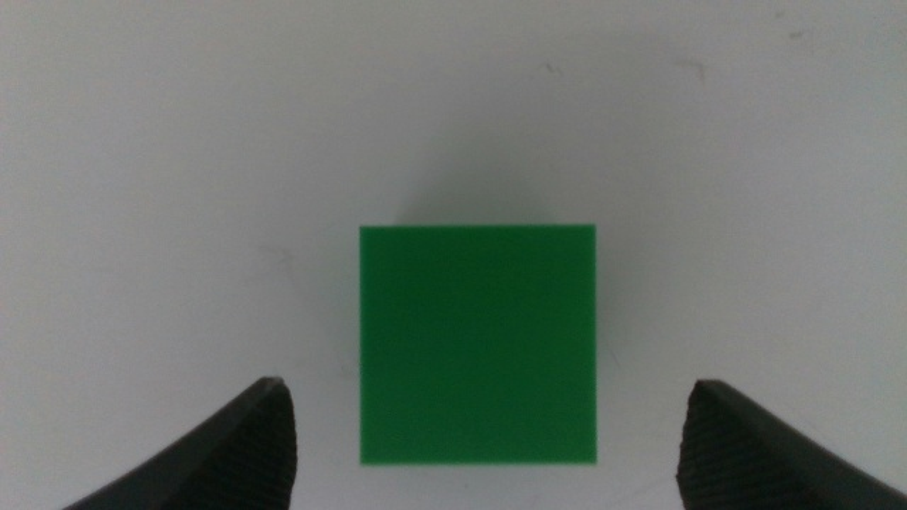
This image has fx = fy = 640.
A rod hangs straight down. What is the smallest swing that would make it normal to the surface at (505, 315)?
6°
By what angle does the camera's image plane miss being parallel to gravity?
88°
